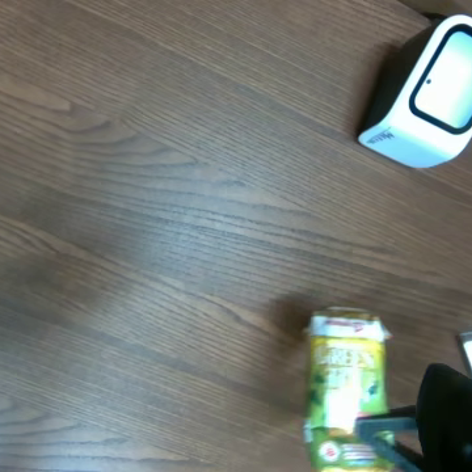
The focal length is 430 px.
the yellow-green packet left-right relation to gripper: right
the white scanner left-right relation to gripper: right
lens-to-white scanner distance: 0.39 m
